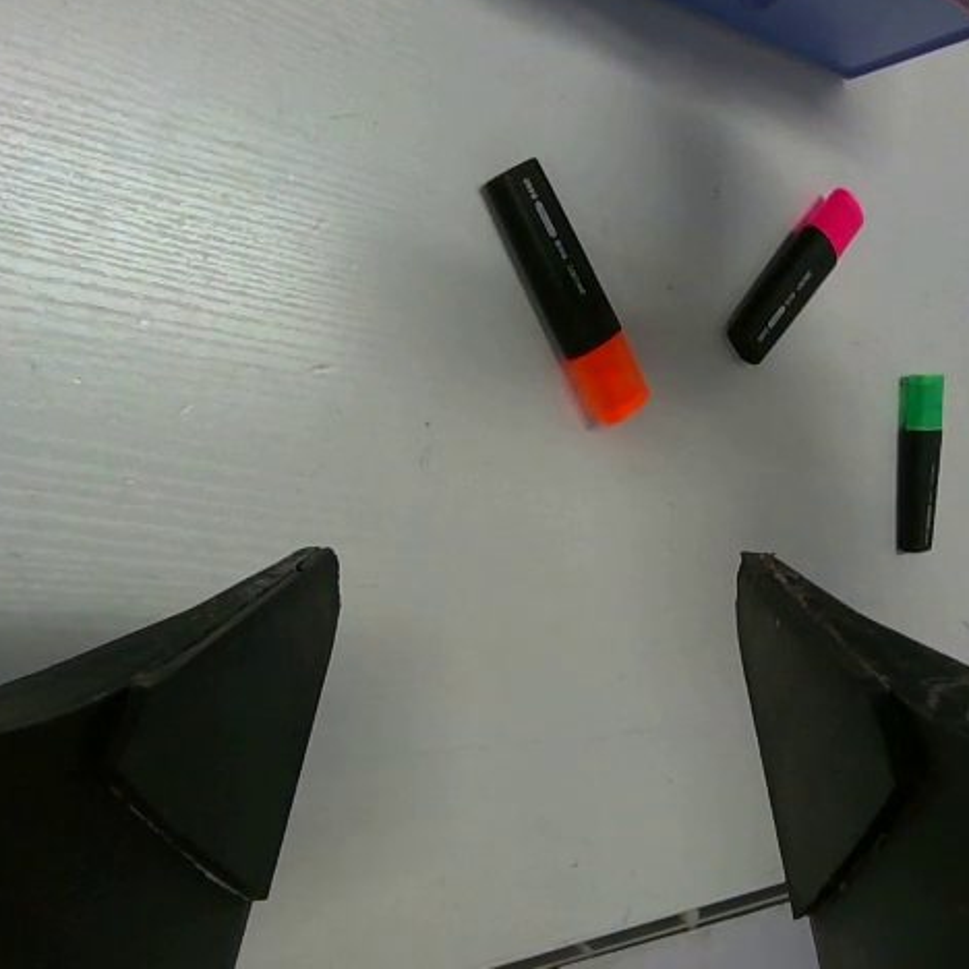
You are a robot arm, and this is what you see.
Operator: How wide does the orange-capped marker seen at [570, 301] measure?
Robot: ~2.6 cm
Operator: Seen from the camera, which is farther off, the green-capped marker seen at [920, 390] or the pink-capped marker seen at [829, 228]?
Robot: The green-capped marker
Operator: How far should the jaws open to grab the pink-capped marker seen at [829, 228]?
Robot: ~2.5 cm
